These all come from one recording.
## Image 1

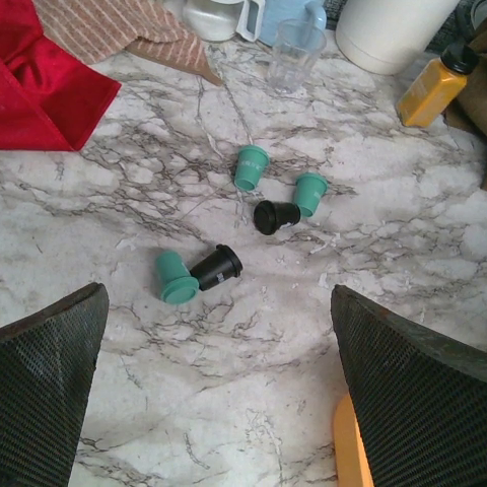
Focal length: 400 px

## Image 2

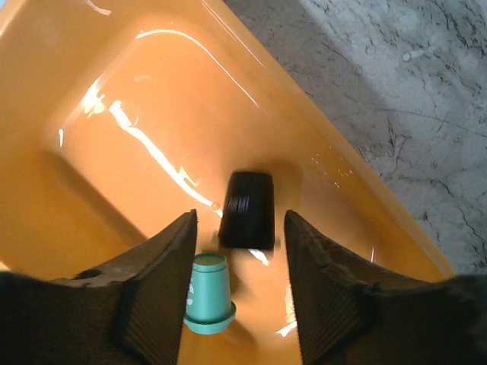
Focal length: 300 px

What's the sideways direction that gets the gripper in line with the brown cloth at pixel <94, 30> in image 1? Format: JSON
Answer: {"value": "left"}
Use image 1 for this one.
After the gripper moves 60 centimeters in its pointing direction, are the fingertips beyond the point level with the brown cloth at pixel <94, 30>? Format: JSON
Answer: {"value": true}
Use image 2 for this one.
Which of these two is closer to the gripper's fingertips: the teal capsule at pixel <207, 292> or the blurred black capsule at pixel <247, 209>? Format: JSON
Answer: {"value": "blurred black capsule"}
